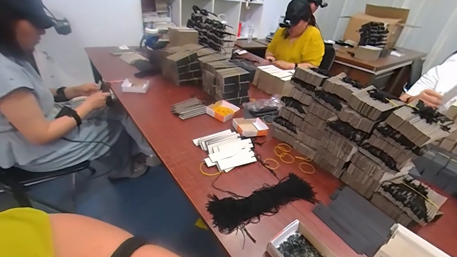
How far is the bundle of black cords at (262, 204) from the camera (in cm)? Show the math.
Edges: (211, 218), (314, 191)
Actual size ≈ 27.4 cm
Apparent size = sqrt((314 - 211)^2 + (218 - 191)^2) = 106 px
Focal length ≈ 220 px
Depth = focal length * actual size / apparent size = 220 * 27.4 / 106 = 56.9 cm
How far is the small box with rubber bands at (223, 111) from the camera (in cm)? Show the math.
Edges: (208, 105), (232, 117)
Actual size ≈ 11.5 cm
Apparent size = sqrt((232 - 208)^2 + (117 - 105)^2) = 27 px
Depth = focal length * actual size / apparent size = 220 * 11.5 / 27 = 93.7 cm
